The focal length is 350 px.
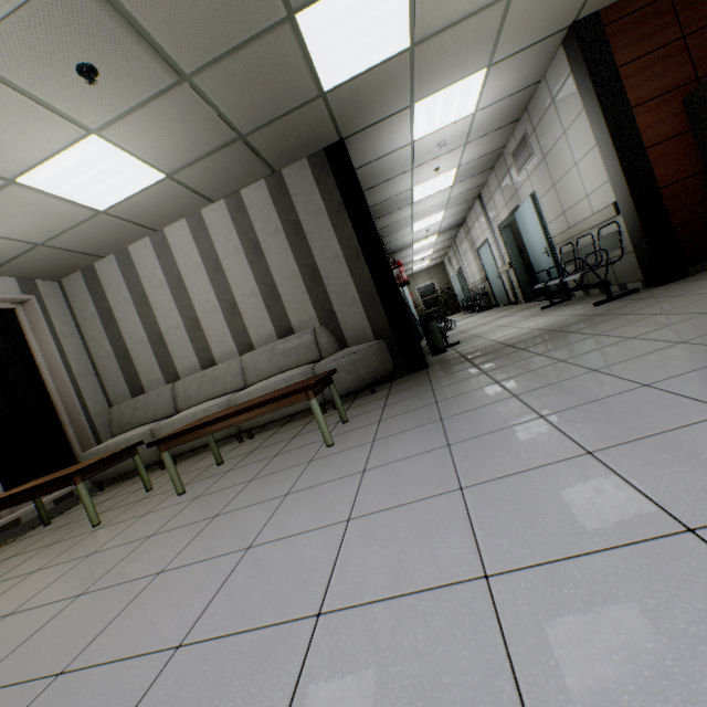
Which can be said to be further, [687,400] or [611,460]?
[687,400]

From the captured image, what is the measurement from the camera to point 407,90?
4.23m

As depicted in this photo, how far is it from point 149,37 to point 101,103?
74 centimetres

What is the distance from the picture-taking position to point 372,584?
3.55 ft

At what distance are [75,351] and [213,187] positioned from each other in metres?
3.44

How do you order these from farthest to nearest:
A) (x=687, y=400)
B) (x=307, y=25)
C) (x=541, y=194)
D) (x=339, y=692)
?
(x=541, y=194) > (x=307, y=25) > (x=687, y=400) > (x=339, y=692)

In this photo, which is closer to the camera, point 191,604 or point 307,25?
point 191,604

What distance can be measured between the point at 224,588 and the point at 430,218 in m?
10.7

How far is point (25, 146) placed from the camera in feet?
10.0

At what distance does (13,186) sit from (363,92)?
3.70 m

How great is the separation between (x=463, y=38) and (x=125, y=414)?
6595 mm

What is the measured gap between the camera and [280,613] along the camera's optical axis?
1.11m

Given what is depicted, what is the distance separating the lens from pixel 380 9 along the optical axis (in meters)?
3.04

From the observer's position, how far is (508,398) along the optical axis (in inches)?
91.7

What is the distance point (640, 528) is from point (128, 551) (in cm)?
258

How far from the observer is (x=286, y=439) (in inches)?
147

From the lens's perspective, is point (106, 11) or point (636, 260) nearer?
point (106, 11)

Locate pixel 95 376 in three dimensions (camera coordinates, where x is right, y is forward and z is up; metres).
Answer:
(-4.19, 5.75, -0.37)

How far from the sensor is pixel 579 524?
1.01 metres

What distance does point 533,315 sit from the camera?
6.24 m

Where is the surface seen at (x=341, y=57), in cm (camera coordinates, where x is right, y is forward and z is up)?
(-11, 339, 284)

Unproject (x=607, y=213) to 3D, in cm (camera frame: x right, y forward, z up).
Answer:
(342, 477, 189)

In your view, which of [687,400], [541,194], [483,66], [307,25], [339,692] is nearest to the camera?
[339,692]
